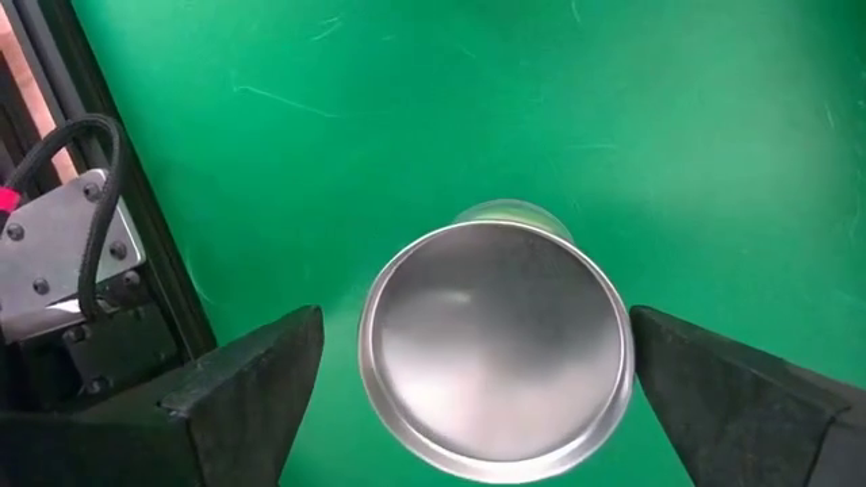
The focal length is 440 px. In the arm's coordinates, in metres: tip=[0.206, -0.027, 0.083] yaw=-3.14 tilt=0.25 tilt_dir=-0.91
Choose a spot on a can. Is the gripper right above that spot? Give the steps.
Can: at (494, 348)
Where the gripper would land: (480, 307)
Offset right in the picture ≈ 0.004 m
Offset up in the picture ≈ -0.012 m
Picture right, in the arm's axes = (cos(yaw), sin(yaw)) = (cos(-3.14), sin(-3.14)) = (-1.000, -0.002)
Picture up, in the arm's axes = (-sin(yaw), cos(yaw)) = (0.002, -1.000)
Move = offset right · picture right + offset up · picture up = 0.004 · (-1.000, -0.002) + (-0.012) · (0.002, -1.000) = (-0.004, 0.012) m
Goal = tip + move = (0.206, -0.027) + (-0.004, 0.012) = (0.202, -0.015) m
Distance to move = √((-0.004)² + 0.012²) = 0.013 m
Lined up (within 0.02 m)? 0.013 < 0.02, so yes
